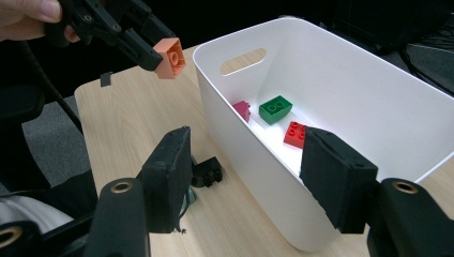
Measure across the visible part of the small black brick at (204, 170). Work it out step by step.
Actual span ~ 3.5 cm
Edge pixels: (202, 161), (210, 186)
Apparent span = sqrt((210 - 202)**2 + (186 - 161)**2) = 26 px
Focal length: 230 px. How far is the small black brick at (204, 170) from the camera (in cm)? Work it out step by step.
Depth = focal length * actual span / apparent span = 230 * 3.5 / 26 = 31.0 cm
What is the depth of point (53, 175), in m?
1.07
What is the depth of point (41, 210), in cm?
34.8
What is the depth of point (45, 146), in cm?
118.3
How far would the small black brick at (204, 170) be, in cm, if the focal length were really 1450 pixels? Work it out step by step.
Depth = focal length * actual span / apparent span = 1450 * 3.5 / 26 = 195.2 cm
